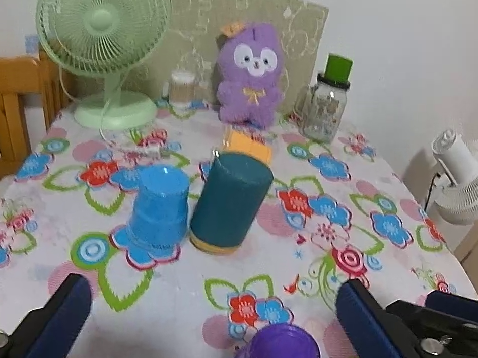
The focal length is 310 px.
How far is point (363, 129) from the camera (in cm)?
78.8
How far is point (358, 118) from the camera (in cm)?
76.5
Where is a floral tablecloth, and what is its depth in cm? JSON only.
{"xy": [167, 306], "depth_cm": 28.9}
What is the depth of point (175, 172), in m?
0.330
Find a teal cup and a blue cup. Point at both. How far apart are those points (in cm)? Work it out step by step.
Teal cup: at (228, 206), depth: about 30.9 cm
Blue cup: at (159, 212), depth: about 31.4 cm
Gap across the image: about 7.0 cm
Depth gap = 31.4 - 30.9 = 0.5 cm
Distance = sqrt(gap across the image^2 + depth gap^2) = sqrt(7.0^2 + 0.5^2) = 7.0 cm
